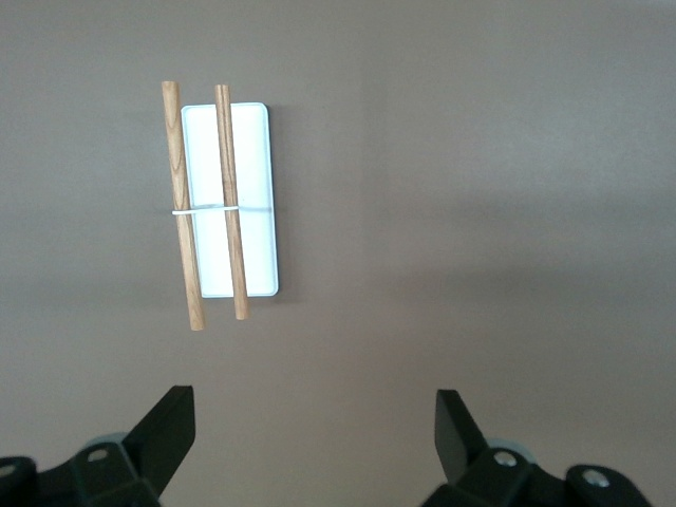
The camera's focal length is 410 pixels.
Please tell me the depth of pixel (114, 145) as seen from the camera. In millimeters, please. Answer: 510 mm
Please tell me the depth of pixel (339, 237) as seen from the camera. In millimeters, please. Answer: 527 mm
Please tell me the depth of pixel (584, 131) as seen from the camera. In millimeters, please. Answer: 497 mm
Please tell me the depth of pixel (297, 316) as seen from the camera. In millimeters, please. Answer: 547 mm
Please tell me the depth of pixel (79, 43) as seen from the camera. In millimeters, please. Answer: 489 mm
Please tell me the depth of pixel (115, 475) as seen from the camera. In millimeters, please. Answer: 96 mm
